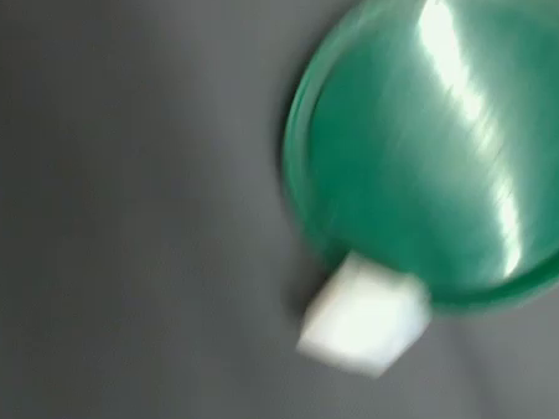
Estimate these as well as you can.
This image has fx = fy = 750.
Q1. In this picture, how far from the camera is the point at (503, 29)?
A1. It's 0.18 metres away.

Q2. the depth at the point at (543, 35)?
A2. I'd say 0.18 metres.

Q3. what is distance of the lid at (461, 140) to the camera
A3. It's about 0.18 metres away.

Q4. Let me check the distance from the lid at (461, 140) to the terminal at (362, 316).
A4. Around 0.05 metres.

Q5. How far is the point at (176, 220) located from the point at (118, 146)?
A5. Looks like 0.02 metres.

Q6. What's the length of the vector from the point at (435, 298) to the point at (48, 55)?
A6. Estimated: 0.11 metres.

Q7. If you measured straight from the point at (503, 29) to the point at (115, 291) with a ruler, what would you get?
A7. I get 0.11 metres.

Q8. distance camera the terminal at (362, 316)
A8. I'd say 0.18 metres.

